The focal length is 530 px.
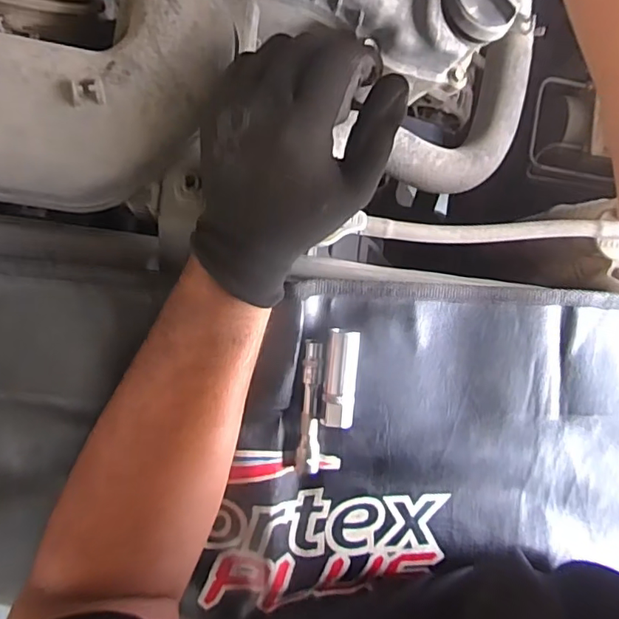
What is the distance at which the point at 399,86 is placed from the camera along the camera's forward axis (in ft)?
0.955

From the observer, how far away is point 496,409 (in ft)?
1.279

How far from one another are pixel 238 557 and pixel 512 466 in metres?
0.214

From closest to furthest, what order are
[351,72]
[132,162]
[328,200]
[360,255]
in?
[351,72]
[328,200]
[132,162]
[360,255]

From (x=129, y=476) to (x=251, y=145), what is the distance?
0.196 meters

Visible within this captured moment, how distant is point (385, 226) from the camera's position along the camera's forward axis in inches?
15.04

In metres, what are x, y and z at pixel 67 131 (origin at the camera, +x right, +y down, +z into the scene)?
(-0.137, -0.101, 0.302)

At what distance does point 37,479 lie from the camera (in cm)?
36.5

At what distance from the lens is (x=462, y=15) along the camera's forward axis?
0.398 metres

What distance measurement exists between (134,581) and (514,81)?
509mm

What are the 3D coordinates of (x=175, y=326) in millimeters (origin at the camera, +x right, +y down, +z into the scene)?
(-78, 10, 310)

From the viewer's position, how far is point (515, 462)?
39.7 cm

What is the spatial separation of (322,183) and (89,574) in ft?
0.821

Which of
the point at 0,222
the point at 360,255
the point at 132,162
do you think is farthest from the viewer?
the point at 360,255

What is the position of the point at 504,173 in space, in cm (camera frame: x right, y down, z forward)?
(32.3, -22.4, 88.0)

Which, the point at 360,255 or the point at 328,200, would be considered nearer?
the point at 328,200

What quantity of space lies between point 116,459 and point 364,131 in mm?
233

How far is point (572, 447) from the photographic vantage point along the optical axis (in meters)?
0.399

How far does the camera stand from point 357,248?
23.01 inches

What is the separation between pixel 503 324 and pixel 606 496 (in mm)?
166

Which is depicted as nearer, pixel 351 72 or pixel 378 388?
pixel 351 72

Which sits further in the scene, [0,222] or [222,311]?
[0,222]

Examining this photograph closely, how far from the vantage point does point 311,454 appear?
0.377 metres
